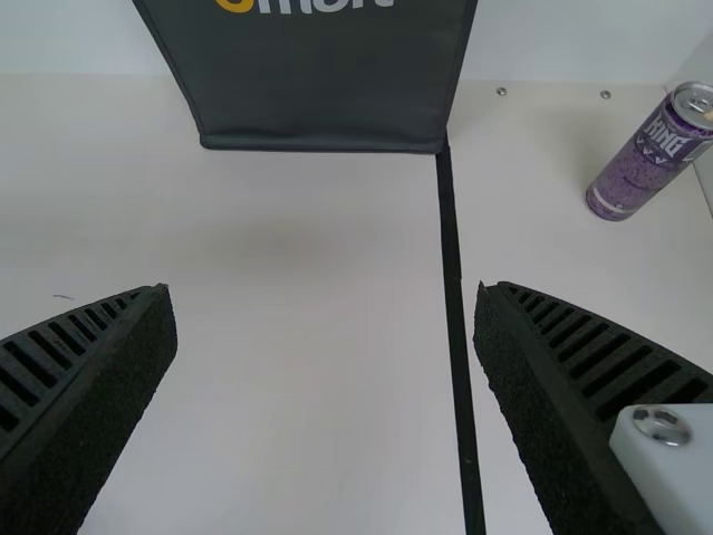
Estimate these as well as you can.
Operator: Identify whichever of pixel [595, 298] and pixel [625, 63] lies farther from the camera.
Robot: pixel [625, 63]
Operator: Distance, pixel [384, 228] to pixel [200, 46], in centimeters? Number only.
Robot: 25.7
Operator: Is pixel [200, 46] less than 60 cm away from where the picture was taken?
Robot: yes
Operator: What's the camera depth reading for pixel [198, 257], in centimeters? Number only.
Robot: 47.8
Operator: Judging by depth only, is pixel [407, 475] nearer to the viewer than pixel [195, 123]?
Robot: yes
